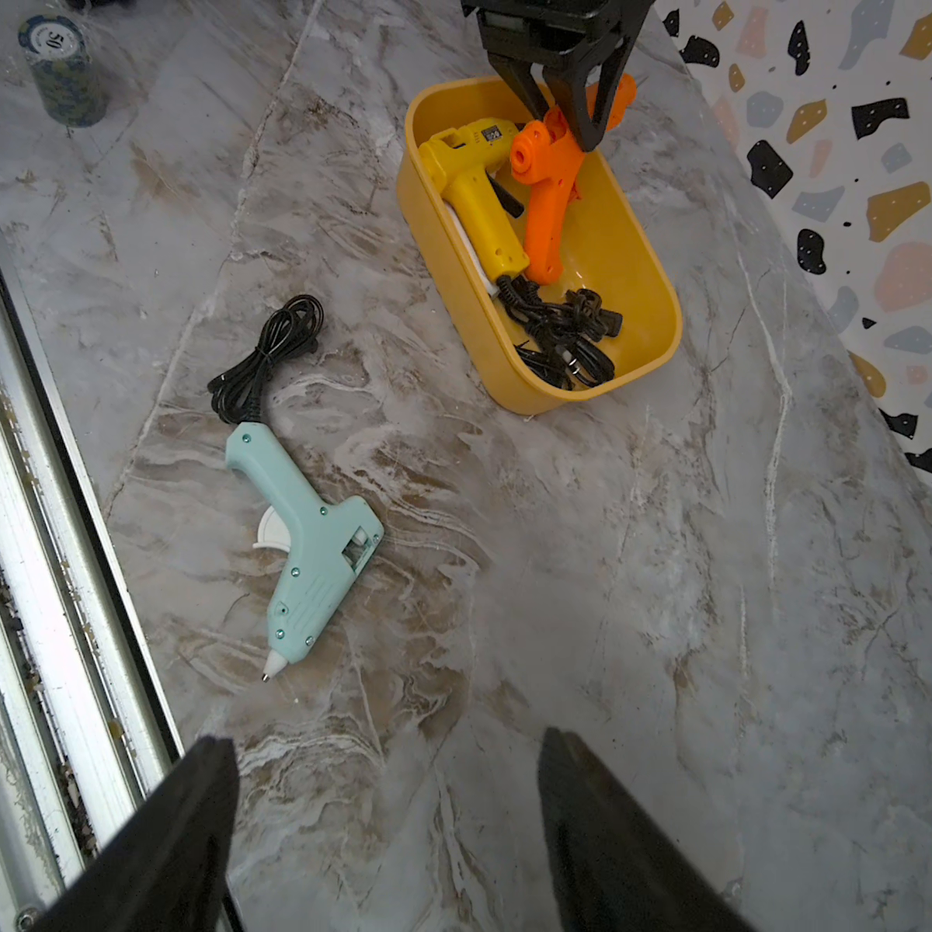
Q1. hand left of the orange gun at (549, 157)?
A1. yes

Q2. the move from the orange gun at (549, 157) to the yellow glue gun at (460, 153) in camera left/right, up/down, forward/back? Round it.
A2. 0.05 m left, 0.02 m up and 0.03 m forward

